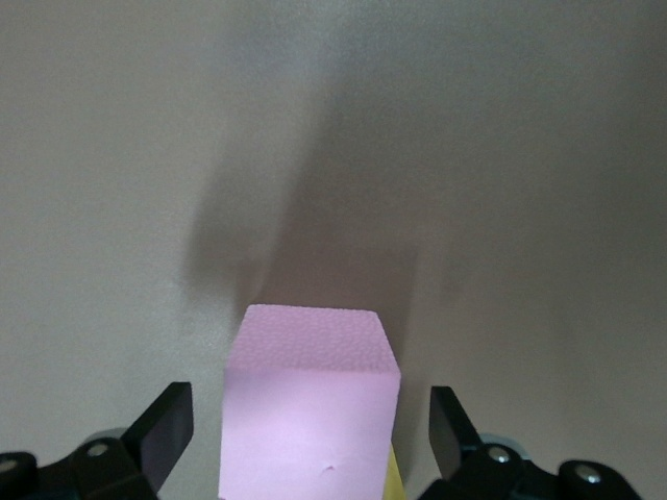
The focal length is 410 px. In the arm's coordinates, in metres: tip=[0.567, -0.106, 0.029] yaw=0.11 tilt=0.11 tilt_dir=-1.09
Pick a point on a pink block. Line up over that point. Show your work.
Pink block: pixel (312, 396)
Going straight down, the gripper lands at: (311, 407)
Gap right in the picture ≈ 0.001 m
Gap up in the picture ≈ 0.020 m
Picture right, in the arm's axes = (cos(yaw), sin(yaw)) = (cos(0.11), sin(0.11)) = (0.994, 0.110)
Picture up, in the arm's axes = (-sin(yaw), cos(yaw)) = (-0.110, 0.994)
Move = gap right * picture right + gap up * picture up = 0.001 * (0.994, 0.110) + 0.020 * (-0.110, 0.994) = (-0.001, 0.020) m
New position = tip + move = (0.567, -0.106) + (-0.001, 0.020) = (0.566, -0.086) m
Length of the move = sqrt((-0.001)^2 + 0.020^2) = 0.02002 m
Lined up before moving (within 0.02 m)? 0.02002 >= 0.02, so no
